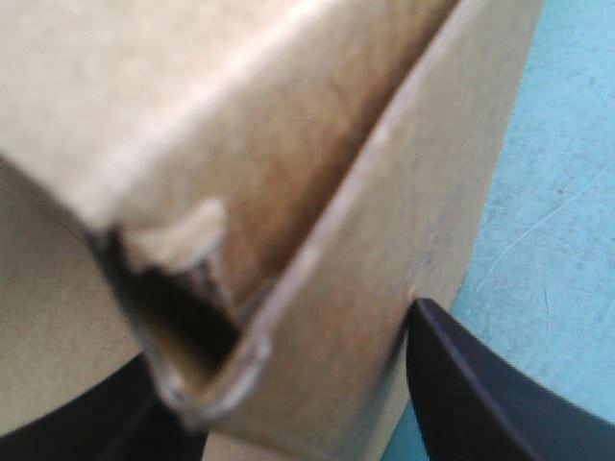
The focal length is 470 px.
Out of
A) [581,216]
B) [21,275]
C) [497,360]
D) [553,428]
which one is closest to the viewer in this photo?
[553,428]

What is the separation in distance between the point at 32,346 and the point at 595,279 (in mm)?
274

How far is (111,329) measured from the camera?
0.24 meters

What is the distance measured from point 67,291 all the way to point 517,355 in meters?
0.23

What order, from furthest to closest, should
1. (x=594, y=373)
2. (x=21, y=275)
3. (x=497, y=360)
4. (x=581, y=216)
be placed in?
(x=21, y=275) > (x=581, y=216) > (x=594, y=373) > (x=497, y=360)

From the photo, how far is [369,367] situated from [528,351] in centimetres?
12.6

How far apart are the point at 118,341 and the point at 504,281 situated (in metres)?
0.19

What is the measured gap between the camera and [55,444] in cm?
6.3

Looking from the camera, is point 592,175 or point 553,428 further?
point 592,175

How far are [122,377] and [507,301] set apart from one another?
0.595 ft

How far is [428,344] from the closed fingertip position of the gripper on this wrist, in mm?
32

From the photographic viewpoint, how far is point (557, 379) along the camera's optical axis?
7.80 inches

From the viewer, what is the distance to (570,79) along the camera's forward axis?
26.0 cm

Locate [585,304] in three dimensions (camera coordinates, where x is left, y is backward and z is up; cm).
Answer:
(-12.2, -20.9, -4.2)

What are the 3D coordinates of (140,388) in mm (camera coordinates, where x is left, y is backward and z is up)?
(28, -80, -30)

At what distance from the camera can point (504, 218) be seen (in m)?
0.23

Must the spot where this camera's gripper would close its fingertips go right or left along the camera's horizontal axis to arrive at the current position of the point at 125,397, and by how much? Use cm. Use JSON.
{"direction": "left", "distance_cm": 3.0}

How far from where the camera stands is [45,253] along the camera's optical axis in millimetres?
268

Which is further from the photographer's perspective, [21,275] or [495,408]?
[21,275]

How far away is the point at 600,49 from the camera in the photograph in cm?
26.4

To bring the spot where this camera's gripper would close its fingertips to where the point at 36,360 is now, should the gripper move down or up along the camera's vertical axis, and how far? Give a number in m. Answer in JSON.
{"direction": "down", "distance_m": 0.045}

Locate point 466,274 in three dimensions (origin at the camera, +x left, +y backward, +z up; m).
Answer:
(-0.075, -0.225, -0.031)

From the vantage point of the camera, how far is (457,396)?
87 mm

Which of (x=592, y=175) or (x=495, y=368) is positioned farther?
(x=592, y=175)

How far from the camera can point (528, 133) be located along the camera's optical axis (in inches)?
9.87

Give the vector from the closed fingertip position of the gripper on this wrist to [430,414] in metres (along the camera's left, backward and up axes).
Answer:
(-0.025, 0.019, -0.012)

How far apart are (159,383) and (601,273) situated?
20.5 cm
